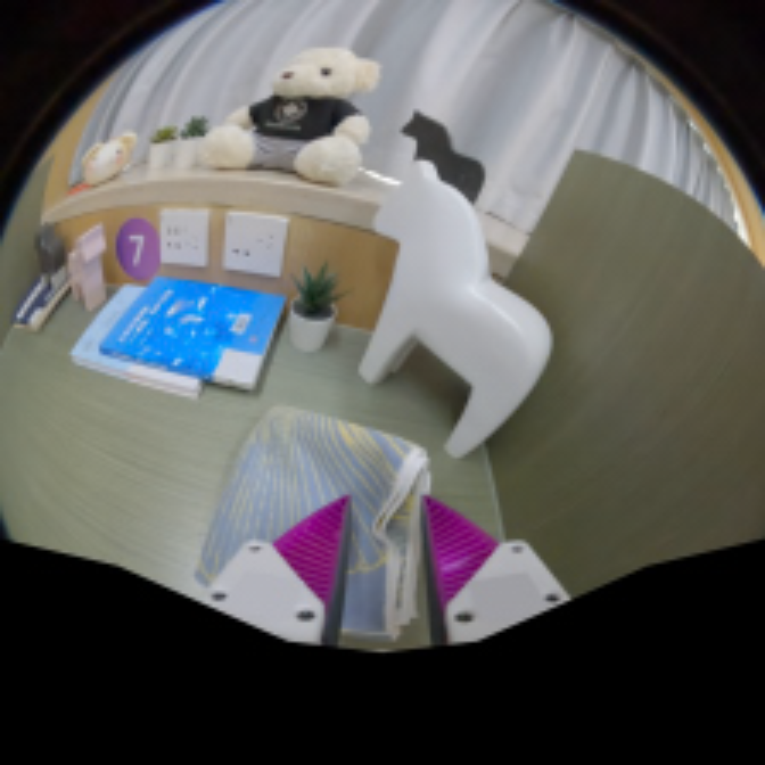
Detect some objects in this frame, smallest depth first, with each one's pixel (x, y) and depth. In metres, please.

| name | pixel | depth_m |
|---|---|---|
| white horse figurine | [442, 295] | 0.266 |
| white wall socket | [182, 230] | 0.304 |
| blue book | [220, 332] | 0.326 |
| white wall socket | [254, 240] | 0.335 |
| potted green plant | [312, 312] | 0.377 |

